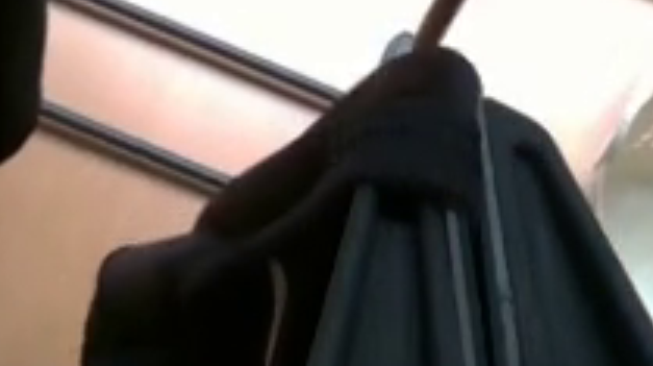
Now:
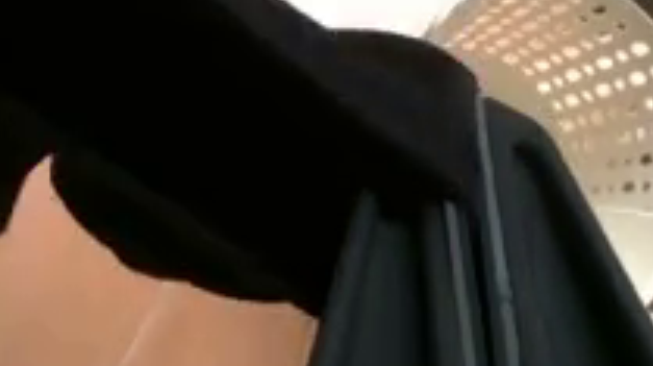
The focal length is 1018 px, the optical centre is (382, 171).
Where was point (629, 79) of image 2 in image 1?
out of view
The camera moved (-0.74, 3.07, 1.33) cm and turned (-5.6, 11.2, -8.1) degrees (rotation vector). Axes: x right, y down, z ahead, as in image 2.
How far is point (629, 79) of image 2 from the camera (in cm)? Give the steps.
In image 1: out of view, so can't triangulate
Estimated depth ≈ 123.9 cm
